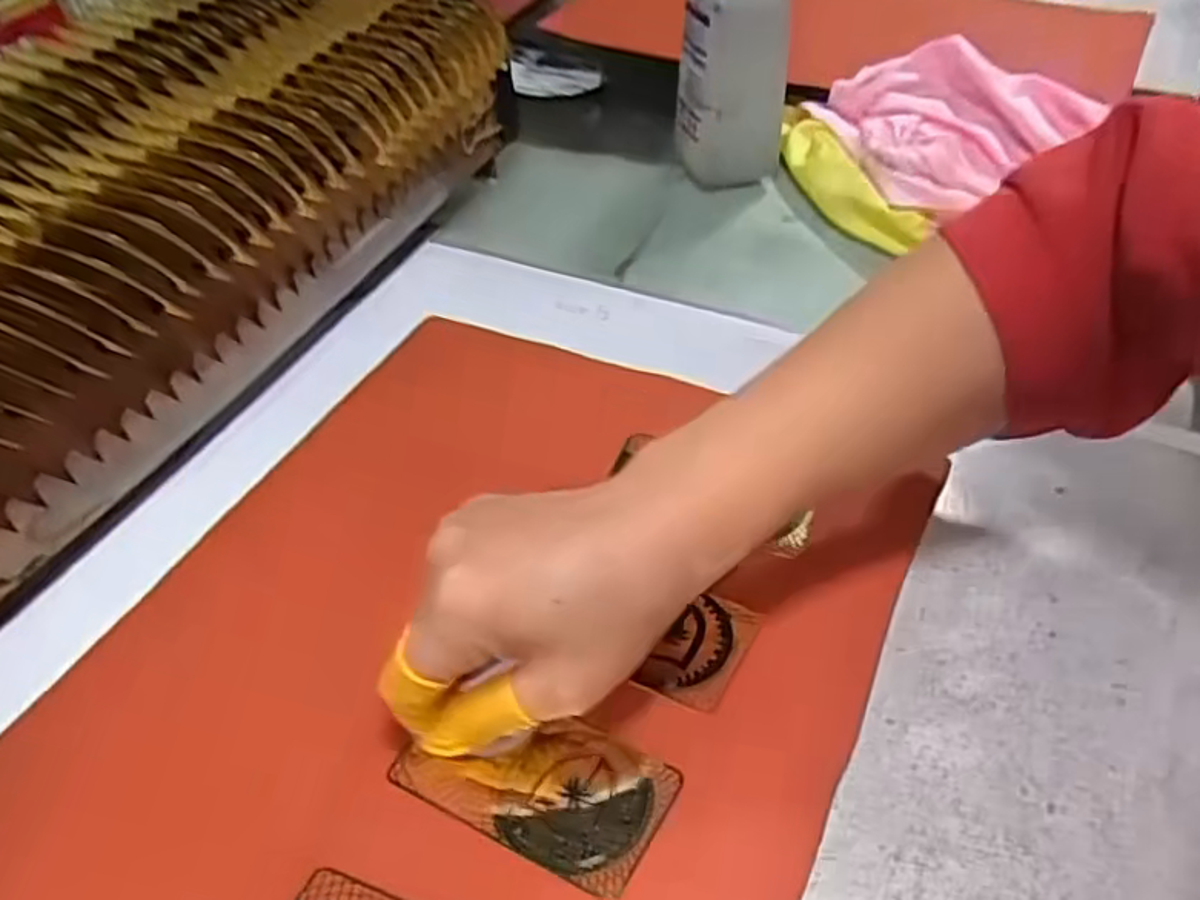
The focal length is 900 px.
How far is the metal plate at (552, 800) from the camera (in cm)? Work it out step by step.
Endpoints: (402, 748), (634, 871)
Real span ≈ 8.5 cm
Span in the image = sqrt((634 - 402)^2 + (871 - 748)^2) = 263 px
Depth = focal length * real span / span in the image = 900 * 8.5 / 263 = 29.1 cm
